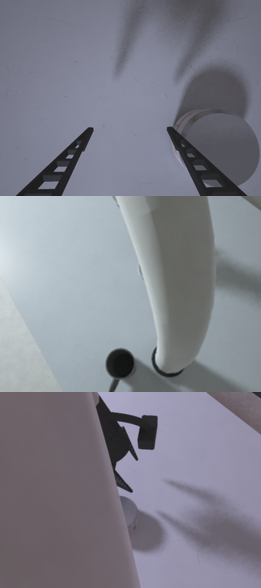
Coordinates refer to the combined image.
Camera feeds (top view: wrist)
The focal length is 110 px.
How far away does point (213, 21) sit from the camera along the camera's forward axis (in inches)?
6.52

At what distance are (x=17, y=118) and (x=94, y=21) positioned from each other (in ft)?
0.615

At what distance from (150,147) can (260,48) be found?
8.19 inches

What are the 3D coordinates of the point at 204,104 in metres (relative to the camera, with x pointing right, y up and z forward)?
(0.103, -0.009, 0.158)

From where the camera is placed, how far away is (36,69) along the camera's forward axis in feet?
0.570

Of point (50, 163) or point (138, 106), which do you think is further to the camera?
point (138, 106)

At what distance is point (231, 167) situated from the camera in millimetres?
118

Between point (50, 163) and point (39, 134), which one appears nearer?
point (50, 163)

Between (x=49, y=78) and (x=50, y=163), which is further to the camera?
(x=49, y=78)

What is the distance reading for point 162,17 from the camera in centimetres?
17.0

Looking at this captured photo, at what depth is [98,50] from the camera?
17.1 cm

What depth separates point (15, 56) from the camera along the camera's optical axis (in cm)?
17.7

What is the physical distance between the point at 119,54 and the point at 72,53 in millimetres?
72

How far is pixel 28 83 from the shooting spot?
173 mm

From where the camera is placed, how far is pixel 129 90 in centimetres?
16.4

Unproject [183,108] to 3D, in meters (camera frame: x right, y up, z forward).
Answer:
(0.075, -0.015, 0.159)

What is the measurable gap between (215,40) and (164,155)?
0.178 metres
